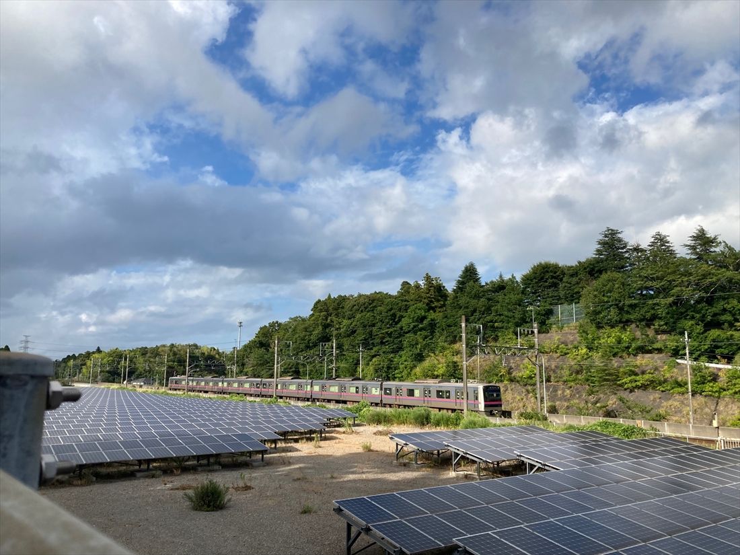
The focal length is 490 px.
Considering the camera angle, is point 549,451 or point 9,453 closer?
point 9,453

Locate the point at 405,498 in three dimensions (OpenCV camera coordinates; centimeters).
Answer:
(76, 478, 1064)

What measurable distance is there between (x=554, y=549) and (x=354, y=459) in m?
14.4

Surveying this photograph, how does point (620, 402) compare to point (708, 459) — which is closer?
point (708, 459)

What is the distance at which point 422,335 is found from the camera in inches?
2795

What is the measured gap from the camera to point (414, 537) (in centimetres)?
868

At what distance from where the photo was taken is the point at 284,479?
17.4 metres

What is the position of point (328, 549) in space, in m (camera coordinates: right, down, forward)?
(-0.91, 6.02, 10.90)

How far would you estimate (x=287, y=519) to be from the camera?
12828 mm

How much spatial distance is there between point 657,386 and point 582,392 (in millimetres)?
6498

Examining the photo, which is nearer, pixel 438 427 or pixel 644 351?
pixel 438 427

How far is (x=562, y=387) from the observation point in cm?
4791

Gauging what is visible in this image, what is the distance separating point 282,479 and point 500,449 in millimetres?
7747

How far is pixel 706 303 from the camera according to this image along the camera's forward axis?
47.2 m

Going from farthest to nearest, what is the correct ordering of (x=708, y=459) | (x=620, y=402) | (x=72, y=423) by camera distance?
(x=620, y=402)
(x=72, y=423)
(x=708, y=459)

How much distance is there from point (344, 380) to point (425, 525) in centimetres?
4218

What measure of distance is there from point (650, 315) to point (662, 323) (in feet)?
7.51

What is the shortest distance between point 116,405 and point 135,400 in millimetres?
6722

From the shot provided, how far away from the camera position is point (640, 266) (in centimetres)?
5956

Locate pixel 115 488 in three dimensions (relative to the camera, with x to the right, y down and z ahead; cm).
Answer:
(-820, 680, 1587)

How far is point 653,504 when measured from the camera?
10.7 metres

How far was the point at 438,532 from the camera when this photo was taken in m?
8.81

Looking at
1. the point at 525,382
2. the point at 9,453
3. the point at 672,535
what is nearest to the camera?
the point at 9,453
